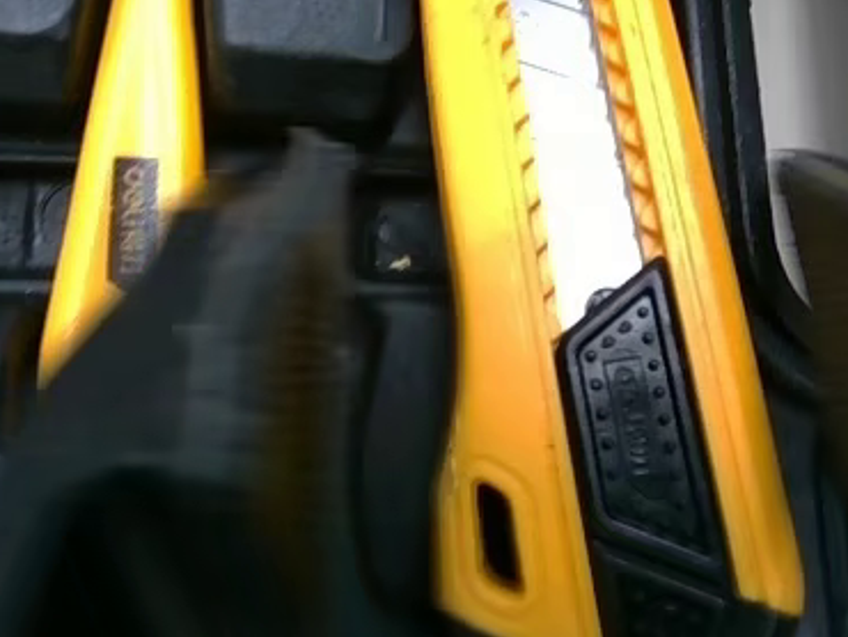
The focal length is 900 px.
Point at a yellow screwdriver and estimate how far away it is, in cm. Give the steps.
Position in the image: (143, 161)
Endpoints: (94, 90), (200, 111)
Size in the image = √((200 - 94)² + (111 - 90)²) = 108 px
Physical size ≈ 1.2 cm
Distance from the camera = focal length · physical size / size in the image = 900 · 1.2 / 108 = 10.0 cm
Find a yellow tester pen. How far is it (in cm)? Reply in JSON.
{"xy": [622, 573], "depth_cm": 9.4}
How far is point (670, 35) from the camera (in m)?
0.107
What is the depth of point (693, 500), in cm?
9.3
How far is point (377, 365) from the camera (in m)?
0.102
